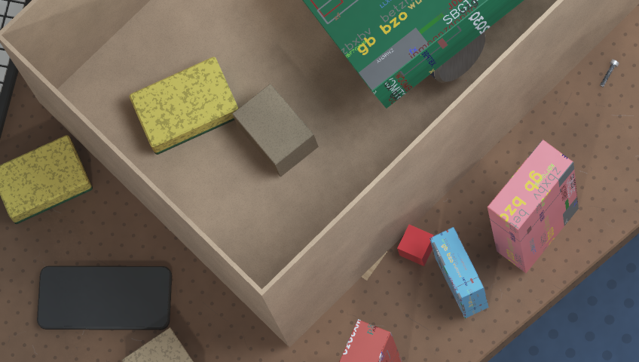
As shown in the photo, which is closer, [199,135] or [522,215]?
[522,215]

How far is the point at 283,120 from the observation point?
10.214ft

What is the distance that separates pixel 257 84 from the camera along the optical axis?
125.07 inches

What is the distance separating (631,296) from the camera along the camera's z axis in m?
3.832

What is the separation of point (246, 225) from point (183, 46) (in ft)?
0.723

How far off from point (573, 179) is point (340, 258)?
25.3 cm

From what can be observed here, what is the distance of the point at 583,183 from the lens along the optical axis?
310.5cm

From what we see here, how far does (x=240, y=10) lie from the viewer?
3205 millimetres

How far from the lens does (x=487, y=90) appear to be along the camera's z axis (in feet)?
9.711

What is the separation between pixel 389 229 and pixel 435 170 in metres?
0.084

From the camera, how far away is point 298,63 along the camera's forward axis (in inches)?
125.14

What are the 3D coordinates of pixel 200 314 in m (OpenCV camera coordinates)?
(-0.128, 0.144, 3.112)

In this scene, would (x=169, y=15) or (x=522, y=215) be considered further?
(x=169, y=15)

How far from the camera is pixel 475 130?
302.9 centimetres

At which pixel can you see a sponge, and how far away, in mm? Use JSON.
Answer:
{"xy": [42, 179], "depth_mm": 3146}

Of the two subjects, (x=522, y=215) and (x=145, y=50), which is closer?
(x=522, y=215)

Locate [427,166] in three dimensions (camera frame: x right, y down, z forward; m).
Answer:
(0.112, -0.015, 2.993)

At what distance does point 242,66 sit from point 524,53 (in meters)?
0.367
